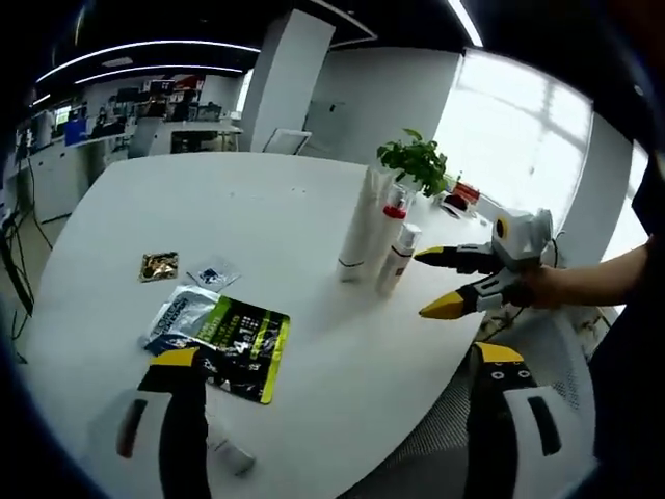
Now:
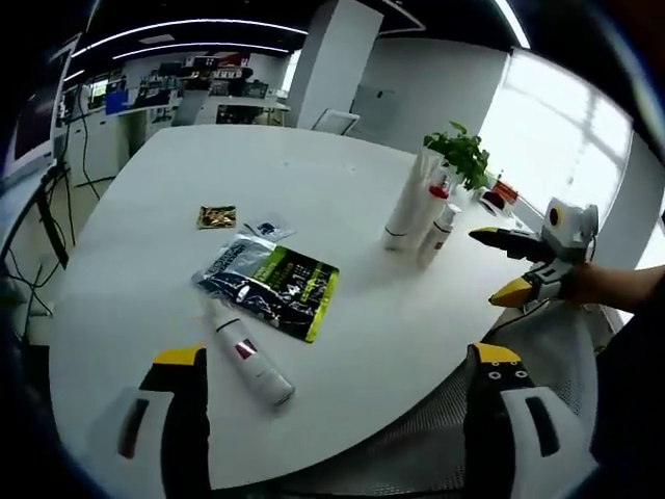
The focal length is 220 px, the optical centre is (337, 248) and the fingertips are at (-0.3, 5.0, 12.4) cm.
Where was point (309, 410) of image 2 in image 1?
[274, 477]
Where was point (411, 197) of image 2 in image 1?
[364, 220]
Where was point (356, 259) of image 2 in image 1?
[309, 299]
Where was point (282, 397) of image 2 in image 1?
[243, 468]
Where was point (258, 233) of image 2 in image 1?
[200, 282]
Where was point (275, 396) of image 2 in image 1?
[236, 468]
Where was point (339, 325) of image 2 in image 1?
[296, 379]
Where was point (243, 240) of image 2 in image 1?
[185, 293]
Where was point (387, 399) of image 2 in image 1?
[359, 451]
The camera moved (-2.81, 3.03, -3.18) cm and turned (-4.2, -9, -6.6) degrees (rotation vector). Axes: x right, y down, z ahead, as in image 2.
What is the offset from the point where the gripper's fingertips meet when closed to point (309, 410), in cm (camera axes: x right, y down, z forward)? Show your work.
Same point in image 1: (274, 477)
Lens distortion: too large to triangulate
Estimated depth ≈ 15.9 cm
Right of the camera ≈ -2.6 cm
Down from the camera ≈ 14.6 cm
From the fingertips = (right, down, depth) − fingertips = (-2.6, 14.6, 15.9) − (-0.3, 5.0, 12.4) = (-2.3, 9.6, 3.5) cm
Between the fingers? no
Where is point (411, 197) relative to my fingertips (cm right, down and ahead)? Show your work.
Same point in image 1: (364, 220)
Lens distortion: too large to triangulate
Estimated depth ≈ 32.6 cm
Right of the camera ≈ 11.7 cm
Down from the camera ≈ -8.1 cm
From the fingertips = (right, down, depth) − fingertips = (11.7, -8.1, 32.6) − (-0.3, 5.0, 12.4) = (12.0, -13.1, 20.2) cm
Between the fingers? no
